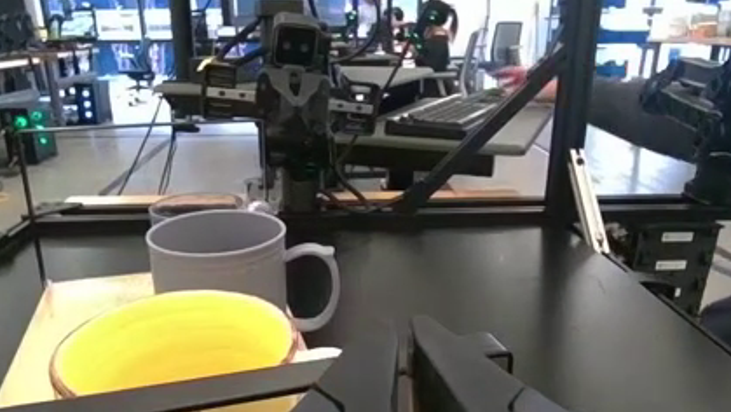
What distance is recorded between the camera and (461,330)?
50.8 cm

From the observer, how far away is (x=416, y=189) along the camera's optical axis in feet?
2.605

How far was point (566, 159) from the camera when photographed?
784 mm

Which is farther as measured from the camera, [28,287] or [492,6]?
[492,6]

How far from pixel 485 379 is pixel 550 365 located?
416mm

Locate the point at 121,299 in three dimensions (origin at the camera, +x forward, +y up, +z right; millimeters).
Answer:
(462, -78, -205)

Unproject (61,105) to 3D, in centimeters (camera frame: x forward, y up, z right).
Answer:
(490.4, 87.3, -265.4)

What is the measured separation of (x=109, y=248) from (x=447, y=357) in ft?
2.265

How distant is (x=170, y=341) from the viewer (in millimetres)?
238

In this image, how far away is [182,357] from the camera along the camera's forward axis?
0.786 feet

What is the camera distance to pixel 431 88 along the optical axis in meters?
1.634

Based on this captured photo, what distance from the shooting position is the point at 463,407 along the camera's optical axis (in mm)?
69

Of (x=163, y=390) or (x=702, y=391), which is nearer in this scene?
(x=163, y=390)

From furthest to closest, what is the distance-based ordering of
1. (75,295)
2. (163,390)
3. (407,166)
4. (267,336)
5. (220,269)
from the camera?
(407,166) → (75,295) → (220,269) → (267,336) → (163,390)

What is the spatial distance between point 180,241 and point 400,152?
2.371 feet

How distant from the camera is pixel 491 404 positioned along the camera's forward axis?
69 mm

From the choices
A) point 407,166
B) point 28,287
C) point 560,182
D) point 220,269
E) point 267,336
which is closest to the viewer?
point 267,336

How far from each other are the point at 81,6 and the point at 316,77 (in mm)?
5114

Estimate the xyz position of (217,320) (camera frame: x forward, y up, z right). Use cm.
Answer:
(24.1, -5.0, -6.5)

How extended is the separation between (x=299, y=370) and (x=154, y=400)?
0.033 metres

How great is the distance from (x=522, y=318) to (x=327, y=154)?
0.361m

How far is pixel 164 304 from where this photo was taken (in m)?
0.239

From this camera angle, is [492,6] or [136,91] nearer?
[492,6]
